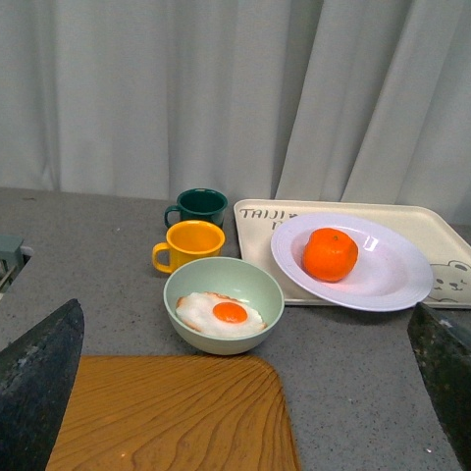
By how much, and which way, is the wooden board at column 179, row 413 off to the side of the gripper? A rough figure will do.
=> 4 centimetres to the left.
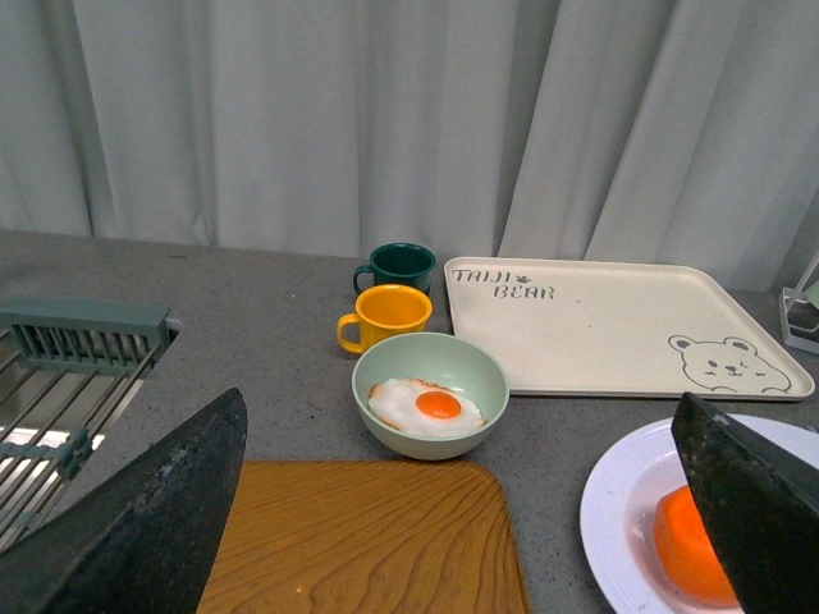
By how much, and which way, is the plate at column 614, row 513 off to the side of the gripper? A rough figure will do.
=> 15 centimetres to the right.
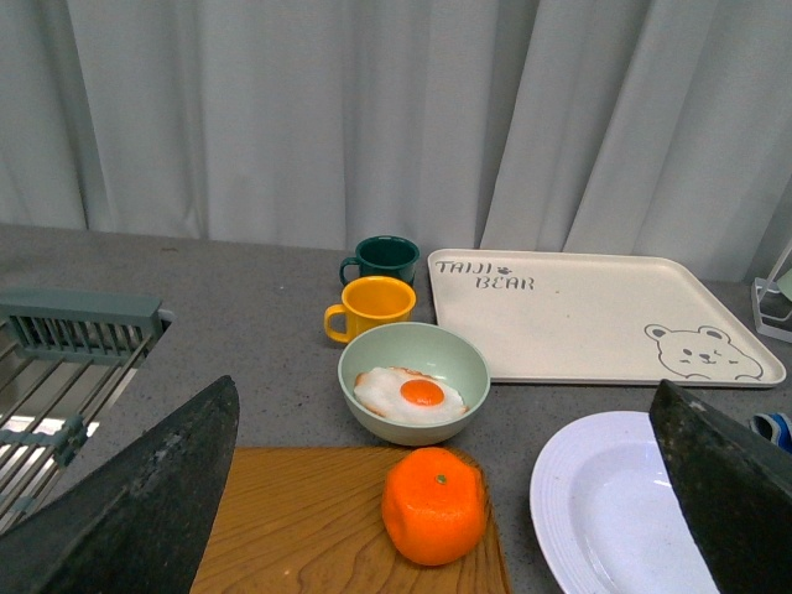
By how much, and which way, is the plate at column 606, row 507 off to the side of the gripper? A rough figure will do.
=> 16 centimetres to the right.
